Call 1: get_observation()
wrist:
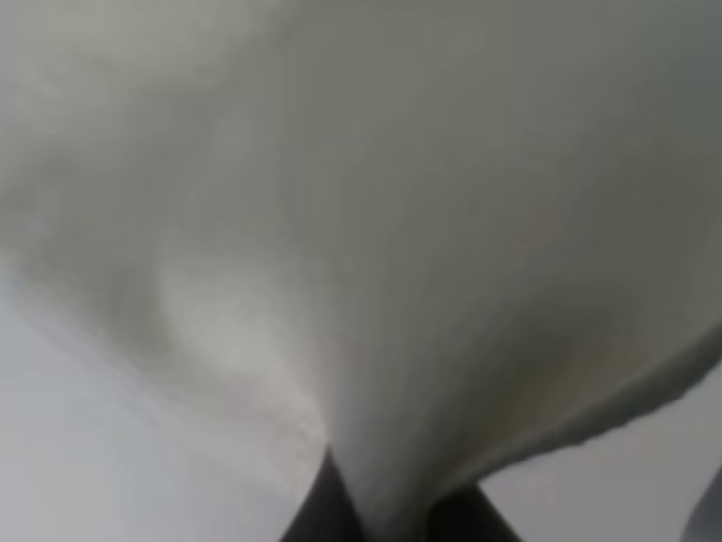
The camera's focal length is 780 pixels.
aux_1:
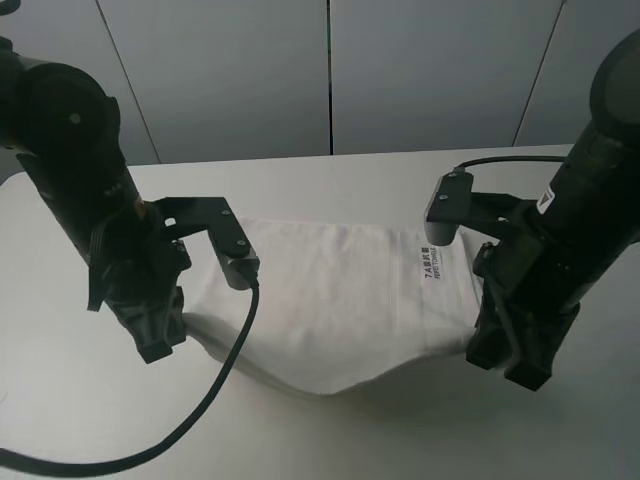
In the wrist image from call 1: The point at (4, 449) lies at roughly twenty-two centimetres from the camera.
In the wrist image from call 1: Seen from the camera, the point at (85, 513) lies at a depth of twenty-three centimetres.
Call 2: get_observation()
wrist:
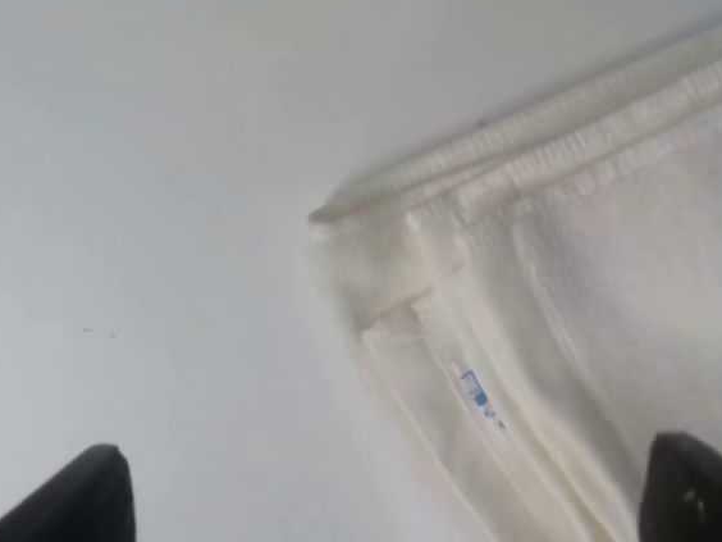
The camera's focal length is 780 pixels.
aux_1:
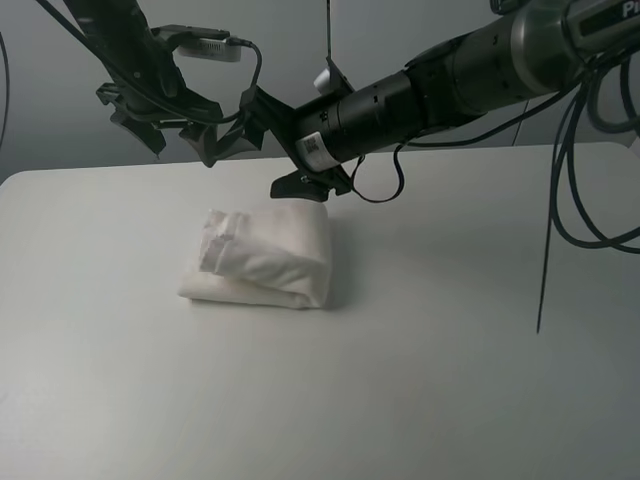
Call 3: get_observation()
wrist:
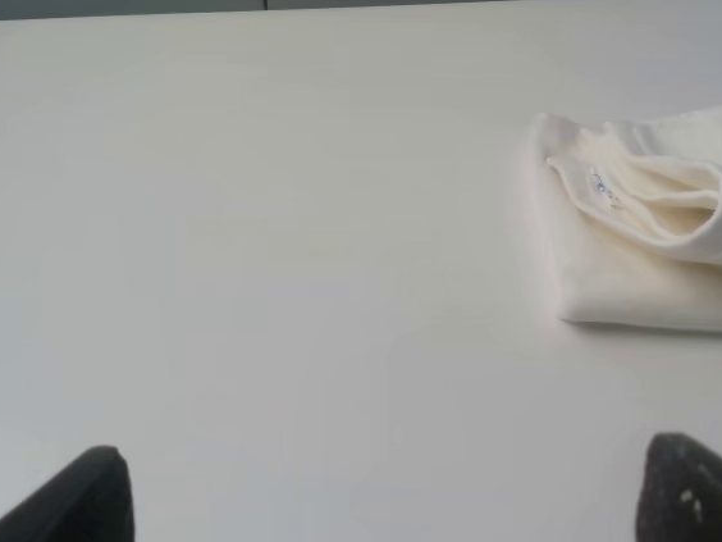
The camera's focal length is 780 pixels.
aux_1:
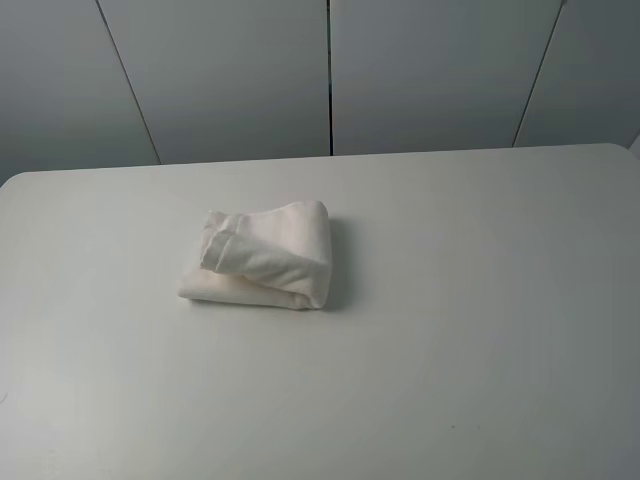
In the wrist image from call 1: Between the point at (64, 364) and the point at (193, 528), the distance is six centimetres.
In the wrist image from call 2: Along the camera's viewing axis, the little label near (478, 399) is twenty-six centimetres out.
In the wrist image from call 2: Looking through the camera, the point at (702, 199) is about twenty-four centimetres away.
